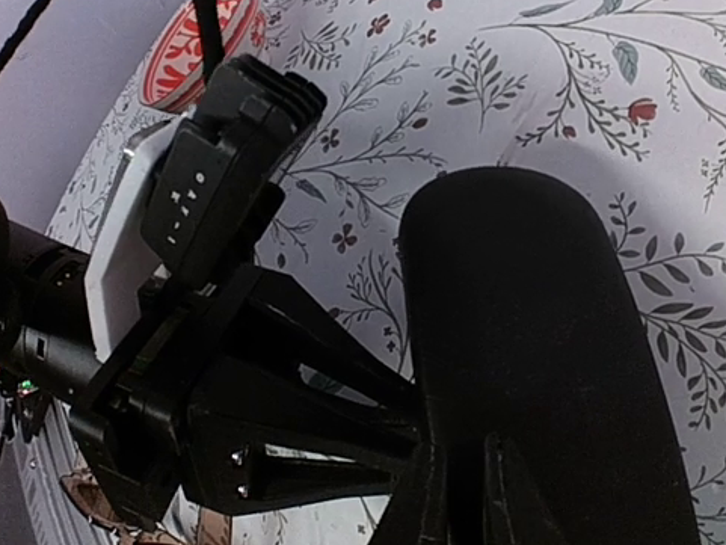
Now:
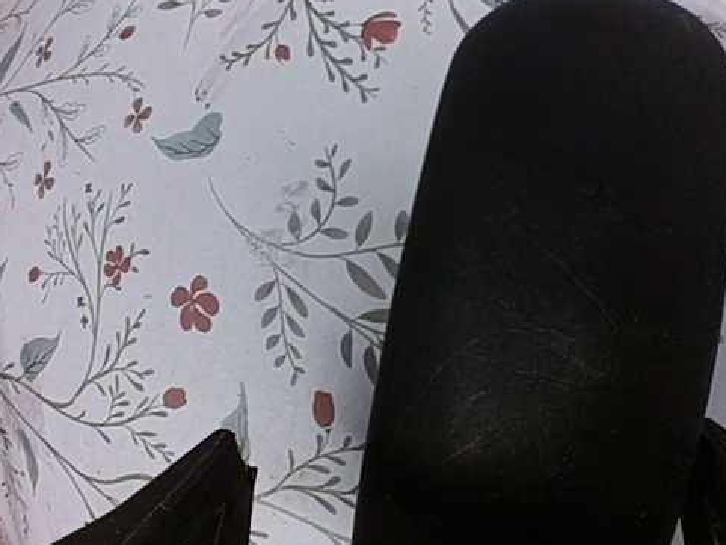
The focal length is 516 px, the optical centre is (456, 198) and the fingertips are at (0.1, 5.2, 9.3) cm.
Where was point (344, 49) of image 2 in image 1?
[618, 126]
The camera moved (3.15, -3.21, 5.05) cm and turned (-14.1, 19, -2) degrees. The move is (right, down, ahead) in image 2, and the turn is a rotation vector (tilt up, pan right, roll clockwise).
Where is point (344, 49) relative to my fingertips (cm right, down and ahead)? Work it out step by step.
Same point in image 1: (618, 126)
Lens distortion: too large to triangulate
Estimated depth ≈ 13.8 cm
Right of the camera ≈ -3.1 cm
Down from the camera ≈ -4.2 cm
From the fingertips = (right, down, depth) − fingertips = (-3.1, -4.2, 13.8) − (0.1, 5.2, 9.3) = (-3.2, -9.4, 4.5) cm
Would the fingertips close on that exact spot? no
